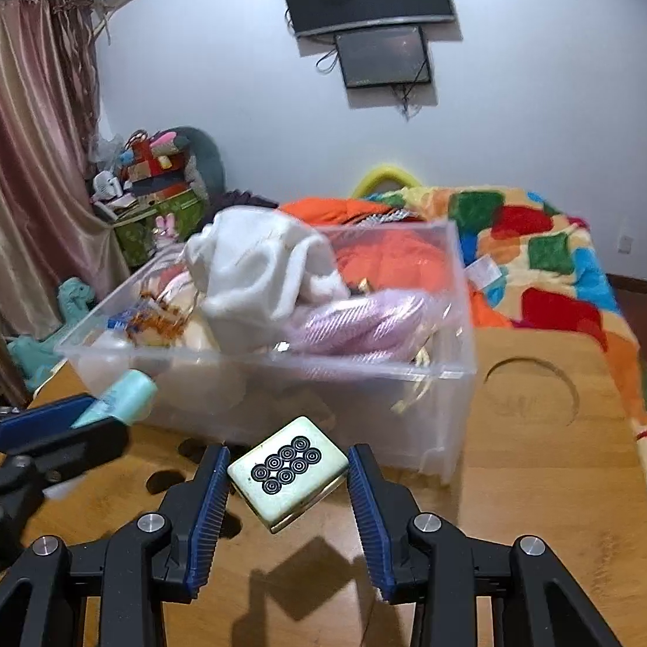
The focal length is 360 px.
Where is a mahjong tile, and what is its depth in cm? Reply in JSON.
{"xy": [289, 472], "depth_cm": 11.0}
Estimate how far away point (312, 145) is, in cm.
153.5
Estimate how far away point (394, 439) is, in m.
0.163
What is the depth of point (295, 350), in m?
0.151
